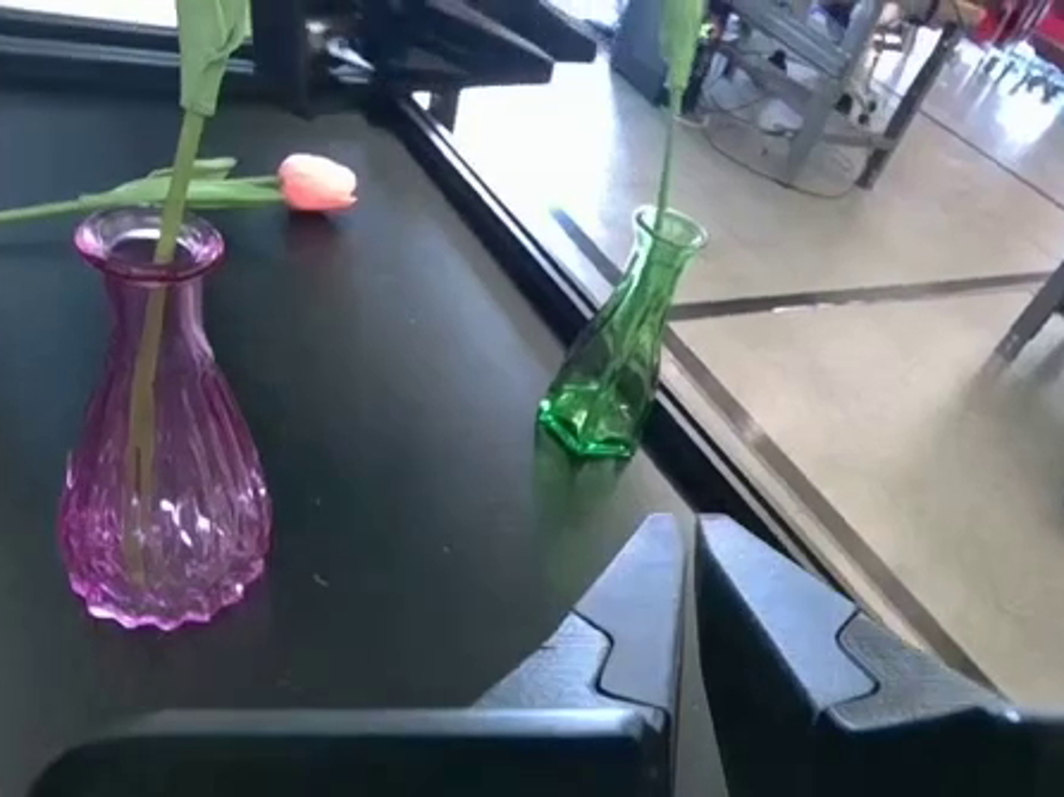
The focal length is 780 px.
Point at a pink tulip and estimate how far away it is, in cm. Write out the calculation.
Position in the image: (318, 182)
Edge pixels: (282, 182), (356, 182)
Size in pixels = 356 - 282 = 74 px
Real size ≈ 4.4 cm
Distance from the camera = focal length * real size / size in pixels = 780 * 4.4 / 74 = 46.4 cm
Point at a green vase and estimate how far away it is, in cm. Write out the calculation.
Position in the image: (595, 406)
Edge pixels: (577, 455), (659, 223)
Size in pixels = sqrt((659 - 577)^2 + (455 - 223)^2) = 246 px
Real size ≈ 12.8 cm
Distance from the camera = focal length * real size / size in pixels = 780 * 12.8 / 246 = 40.6 cm
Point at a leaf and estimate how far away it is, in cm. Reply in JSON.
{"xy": [201, 70], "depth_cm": 19.8}
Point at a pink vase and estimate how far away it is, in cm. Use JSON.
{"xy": [165, 547], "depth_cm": 25.6}
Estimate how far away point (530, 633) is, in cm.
32.3
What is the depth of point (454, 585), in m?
0.328
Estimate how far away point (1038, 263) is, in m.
3.527
